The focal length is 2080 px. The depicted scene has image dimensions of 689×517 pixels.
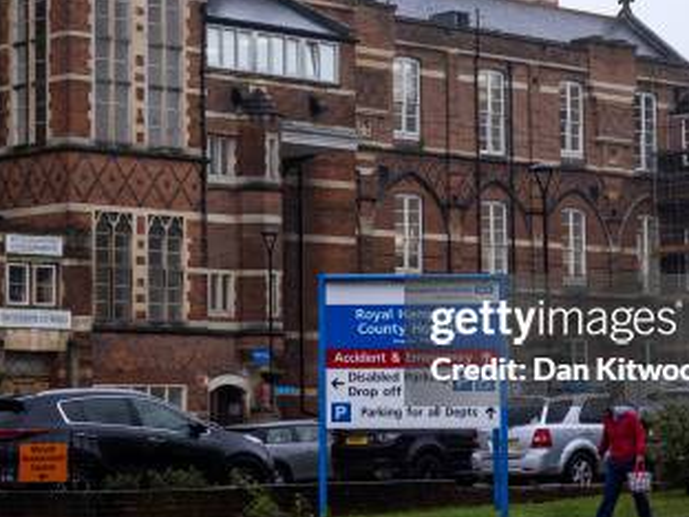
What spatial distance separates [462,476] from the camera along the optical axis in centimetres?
3984

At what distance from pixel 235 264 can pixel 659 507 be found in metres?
34.7

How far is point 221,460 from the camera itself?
31388 mm

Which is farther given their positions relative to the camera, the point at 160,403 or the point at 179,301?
the point at 179,301

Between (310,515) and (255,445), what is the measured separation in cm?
602

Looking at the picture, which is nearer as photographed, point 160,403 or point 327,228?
point 160,403

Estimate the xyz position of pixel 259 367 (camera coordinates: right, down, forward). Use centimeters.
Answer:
(-256, 329, 6272)

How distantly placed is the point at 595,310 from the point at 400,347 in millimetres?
33830

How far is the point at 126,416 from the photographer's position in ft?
101

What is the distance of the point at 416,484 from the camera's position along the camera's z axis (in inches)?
1237

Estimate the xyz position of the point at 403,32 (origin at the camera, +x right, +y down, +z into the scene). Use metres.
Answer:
(2.20, -8.49, 77.99)

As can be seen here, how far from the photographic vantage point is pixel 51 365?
56883mm

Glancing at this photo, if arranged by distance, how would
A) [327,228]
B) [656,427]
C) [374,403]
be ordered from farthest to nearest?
[327,228], [656,427], [374,403]

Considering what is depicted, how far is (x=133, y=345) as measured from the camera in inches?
2342

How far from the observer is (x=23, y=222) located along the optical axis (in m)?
59.4

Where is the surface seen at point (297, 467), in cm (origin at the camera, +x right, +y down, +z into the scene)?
(-88, 383, 3842)

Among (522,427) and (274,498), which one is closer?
(274,498)

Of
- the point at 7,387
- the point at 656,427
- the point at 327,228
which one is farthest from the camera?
the point at 327,228

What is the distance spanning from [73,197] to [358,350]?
3233 cm

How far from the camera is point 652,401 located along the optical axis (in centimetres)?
4131

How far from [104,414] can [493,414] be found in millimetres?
6557

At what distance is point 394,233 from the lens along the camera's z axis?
249ft

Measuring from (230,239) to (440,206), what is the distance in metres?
15.7
